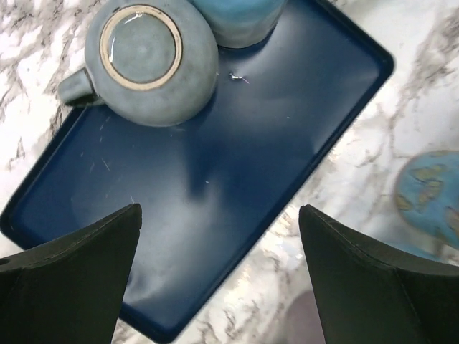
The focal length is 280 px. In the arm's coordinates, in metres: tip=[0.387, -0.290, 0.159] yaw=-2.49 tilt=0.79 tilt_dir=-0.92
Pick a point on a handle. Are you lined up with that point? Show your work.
Handle: pixel (75, 89)
Spot straight below the gripper: (224, 183)
Gap right in the image ≈ -0.106 m
Gap up in the image ≈ 0.077 m
Image right, in the arm's axes = (cos(yaw), sin(yaw)) = (cos(-2.49), sin(-2.49)) = (-0.795, -0.606)
Image up, in the arm's axes = (-sin(yaw), cos(yaw)) = (0.606, -0.795)
Move = gap right × image right + gap up × image up = -0.106 × (-0.795, -0.606) + 0.077 × (0.606, -0.795) = (0.131, 0.003) m
Goal = tip + move = (0.387, -0.290) + (0.131, 0.003) = (0.518, -0.287) m
Length of the move = √(0.131² + 0.003²) = 0.131 m
Lined up (within 0.02 m)? 0.131 ≥ 0.02, so no
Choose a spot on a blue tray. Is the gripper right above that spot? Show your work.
Blue tray: pixel (211, 178)
Spot straight below the gripper: (224, 183)
Gap right in the image ≈ -0.014 m
Gap up in the image ≈ 0.005 m
Image right, in the arm's axes = (cos(yaw), sin(yaw)) = (cos(-2.49), sin(-2.49)) = (-0.795, -0.606)
Image up, in the arm's axes = (-sin(yaw), cos(yaw)) = (0.606, -0.795)
Move = gap right × image right + gap up × image up = -0.014 × (-0.795, -0.606) + 0.005 × (0.606, -0.795) = (0.014, 0.005) m
Goal = tip + move = (0.387, -0.290) + (0.014, 0.005) = (0.401, -0.285) m
Length of the move = √(0.014² + 0.005²) = 0.015 m
Lined up (within 0.02 m)? 0.015 < 0.02, so yes
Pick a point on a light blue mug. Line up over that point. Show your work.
Light blue mug: pixel (241, 23)
Spot straight below the gripper: (224, 183)
Gap right in the image ≈ 0.014 m
Gap up in the image ≈ 0.127 m
Image right, in the arm's axes = (cos(yaw), sin(yaw)) = (cos(-2.49), sin(-2.49)) = (-0.795, -0.606)
Image up, in the arm's axes = (-sin(yaw), cos(yaw)) = (0.606, -0.795)
Move = gap right × image right + gap up × image up = 0.014 × (-0.795, -0.606) + 0.127 × (0.606, -0.795) = (0.066, -0.109) m
Goal = tip + move = (0.387, -0.290) + (0.066, -0.109) = (0.453, -0.399) m
Length of the move = √(0.066² + (-0.109)²) = 0.127 m
Already lined up (within 0.02 m)? 0.127 ≥ 0.02, so no
